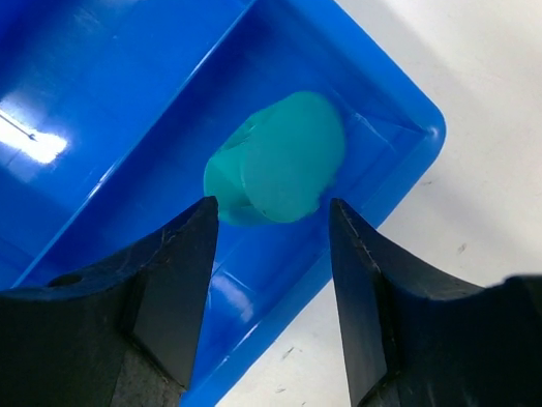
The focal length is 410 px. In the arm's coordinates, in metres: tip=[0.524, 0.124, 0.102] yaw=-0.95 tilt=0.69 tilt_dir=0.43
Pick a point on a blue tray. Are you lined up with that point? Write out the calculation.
Blue tray: at (118, 38)
Spot straight below the gripper: (254, 160)
Offset right in the picture ≈ -0.069 m
Offset up in the picture ≈ 0.065 m
Picture right, in the arm's axes = (cos(yaw), sin(yaw)) = (cos(-0.95), sin(-0.95)) = (0.582, -0.813)
Picture up, in the arm's axes = (-sin(yaw), cos(yaw)) = (0.813, 0.582)
Move = offset right × picture right + offset up × picture up = -0.069 × (0.582, -0.813) + 0.065 × (0.813, 0.582) = (0.013, 0.094) m
Target = tip + move = (0.524, 0.124) + (0.013, 0.094) = (0.537, 0.218) m
Length of the move = √(0.013² + 0.094²) = 0.095 m
Lined up (within 0.02 m)? 0.095 ≥ 0.02, so no
